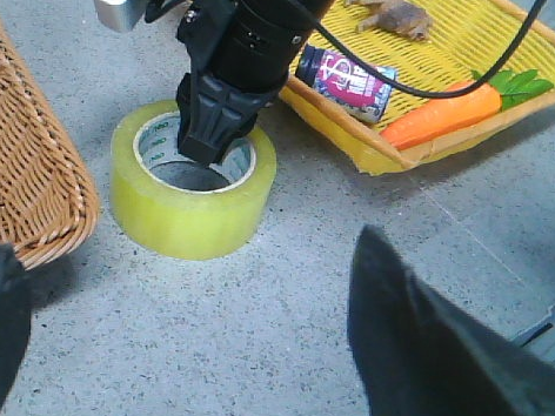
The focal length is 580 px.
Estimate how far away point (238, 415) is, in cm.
30.6
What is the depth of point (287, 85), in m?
0.442
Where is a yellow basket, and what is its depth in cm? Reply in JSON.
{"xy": [468, 11], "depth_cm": 59.7}
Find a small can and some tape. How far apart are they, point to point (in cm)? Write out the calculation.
Small can: at (327, 71), depth ~ 46.9 cm
Tape: at (181, 222), depth ~ 35.2 cm
Gap across the image ~ 15.9 cm
Depth gap = 46.9 - 35.2 = 11.7 cm
Straight-line distance = sqrt(gap across the image**2 + depth gap**2) = sqrt(15.9**2 + 11.7**2) = 19.7 cm
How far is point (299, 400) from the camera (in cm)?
31.6
